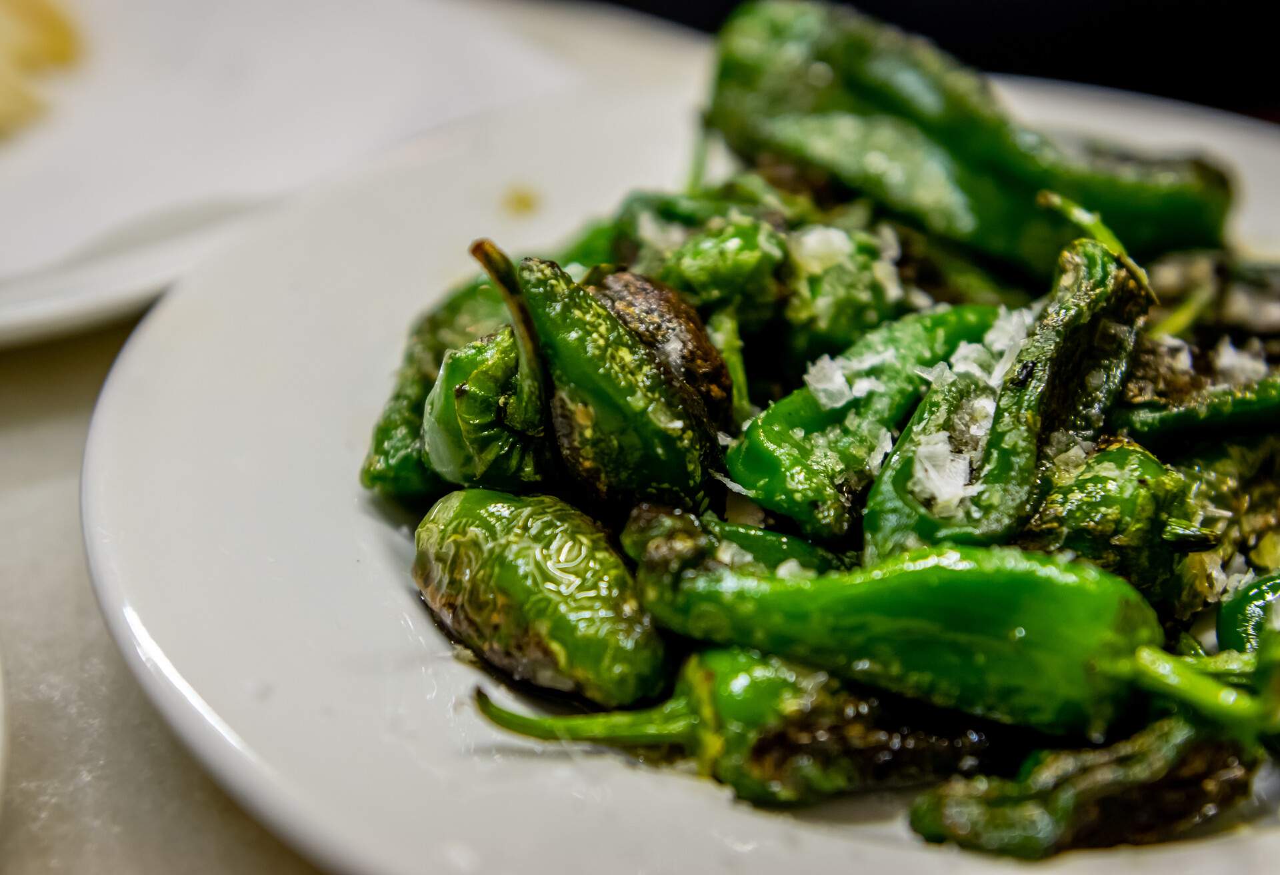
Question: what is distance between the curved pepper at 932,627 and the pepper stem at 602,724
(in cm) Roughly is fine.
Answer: Approx. 4 centimetres

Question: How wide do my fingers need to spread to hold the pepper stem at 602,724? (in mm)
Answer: Approx. 3 millimetres

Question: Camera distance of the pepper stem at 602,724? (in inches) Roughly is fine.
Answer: Approx. 7 inches

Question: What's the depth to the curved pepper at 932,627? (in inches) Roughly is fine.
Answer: Approx. 7 inches

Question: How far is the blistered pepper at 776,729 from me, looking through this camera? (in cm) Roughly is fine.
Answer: Approx. 18 centimetres

